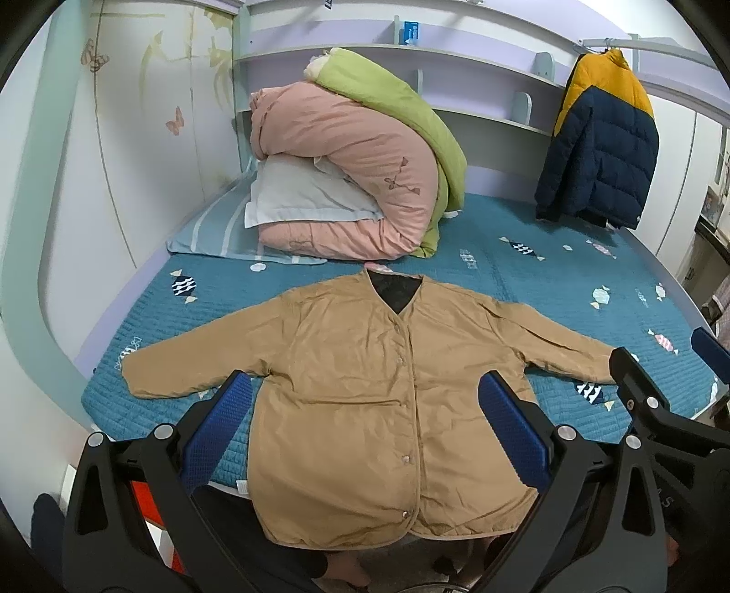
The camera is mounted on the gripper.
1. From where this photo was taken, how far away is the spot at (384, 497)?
11.9 inches
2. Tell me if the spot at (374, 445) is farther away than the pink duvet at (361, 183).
no
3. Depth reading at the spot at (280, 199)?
25.3 inches
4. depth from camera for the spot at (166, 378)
15.8 inches
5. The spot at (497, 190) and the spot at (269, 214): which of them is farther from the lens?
the spot at (497, 190)
